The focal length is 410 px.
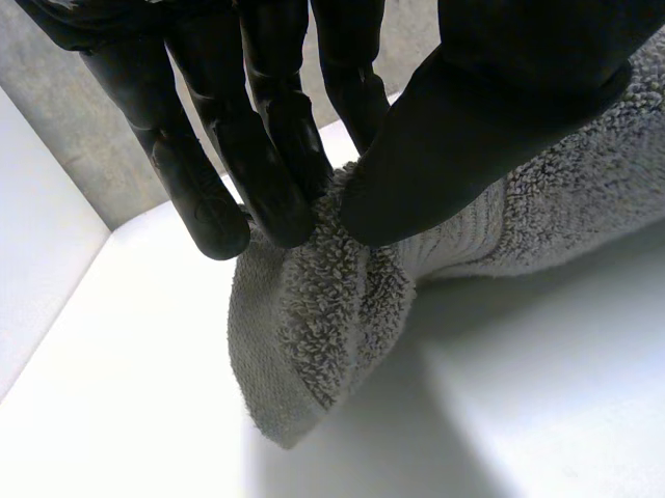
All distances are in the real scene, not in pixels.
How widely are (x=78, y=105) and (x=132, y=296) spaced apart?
414mm

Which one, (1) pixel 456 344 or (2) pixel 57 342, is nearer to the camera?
(1) pixel 456 344

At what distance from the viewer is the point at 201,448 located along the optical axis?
0.246m

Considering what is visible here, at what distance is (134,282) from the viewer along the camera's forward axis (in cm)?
49.9

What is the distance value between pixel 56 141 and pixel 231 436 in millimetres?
679

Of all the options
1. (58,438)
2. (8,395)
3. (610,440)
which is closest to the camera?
(610,440)

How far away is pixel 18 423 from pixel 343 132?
0.581 m

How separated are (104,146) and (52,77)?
0.411ft

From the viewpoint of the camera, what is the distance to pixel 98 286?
54.1 cm

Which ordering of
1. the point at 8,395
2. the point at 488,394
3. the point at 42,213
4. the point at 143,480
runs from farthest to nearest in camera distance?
the point at 42,213 → the point at 8,395 → the point at 143,480 → the point at 488,394

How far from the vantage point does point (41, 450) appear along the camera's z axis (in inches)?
11.96

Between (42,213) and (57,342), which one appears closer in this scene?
(57,342)

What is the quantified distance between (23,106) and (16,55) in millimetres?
75

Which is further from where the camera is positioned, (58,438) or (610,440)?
(58,438)

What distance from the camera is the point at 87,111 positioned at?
2.247ft

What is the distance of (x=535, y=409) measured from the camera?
0.187 metres

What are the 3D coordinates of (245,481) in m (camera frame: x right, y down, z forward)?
(-0.047, 0.123, 0.216)

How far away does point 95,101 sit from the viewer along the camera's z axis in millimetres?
681

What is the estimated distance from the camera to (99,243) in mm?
692

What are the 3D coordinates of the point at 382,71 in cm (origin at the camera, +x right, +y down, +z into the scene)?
(9.4, -34.6, 77.4)

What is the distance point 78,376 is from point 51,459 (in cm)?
8.9

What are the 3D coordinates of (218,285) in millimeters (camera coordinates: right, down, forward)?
(-115, 33, 407)

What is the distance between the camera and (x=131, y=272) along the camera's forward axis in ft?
1.758
